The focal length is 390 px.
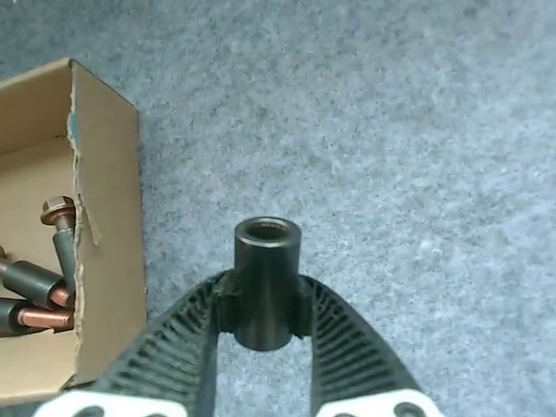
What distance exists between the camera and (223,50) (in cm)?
23.1

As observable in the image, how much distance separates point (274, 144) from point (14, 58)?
0.221 metres

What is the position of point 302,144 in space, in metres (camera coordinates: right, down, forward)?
(0.008, -0.033, 0.201)

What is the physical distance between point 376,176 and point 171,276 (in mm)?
116

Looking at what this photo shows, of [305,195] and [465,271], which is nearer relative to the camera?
[465,271]

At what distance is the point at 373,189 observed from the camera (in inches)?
7.29

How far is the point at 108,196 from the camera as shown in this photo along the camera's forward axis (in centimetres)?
19.2

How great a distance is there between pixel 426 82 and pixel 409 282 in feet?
0.318

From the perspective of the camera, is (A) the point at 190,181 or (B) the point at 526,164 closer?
(B) the point at 526,164

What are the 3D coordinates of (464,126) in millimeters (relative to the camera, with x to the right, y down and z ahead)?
(81, -38, 180)

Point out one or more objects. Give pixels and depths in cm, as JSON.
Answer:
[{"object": "upright black sleeve", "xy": [267, 261], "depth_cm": 10.6}]

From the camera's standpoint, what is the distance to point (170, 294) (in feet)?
0.665

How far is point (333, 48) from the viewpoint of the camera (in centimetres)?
21.0

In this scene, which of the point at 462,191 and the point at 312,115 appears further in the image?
the point at 312,115

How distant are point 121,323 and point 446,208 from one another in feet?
0.516

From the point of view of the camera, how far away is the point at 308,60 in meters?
0.213

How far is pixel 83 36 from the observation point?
0.269m

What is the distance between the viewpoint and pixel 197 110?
22.6 cm
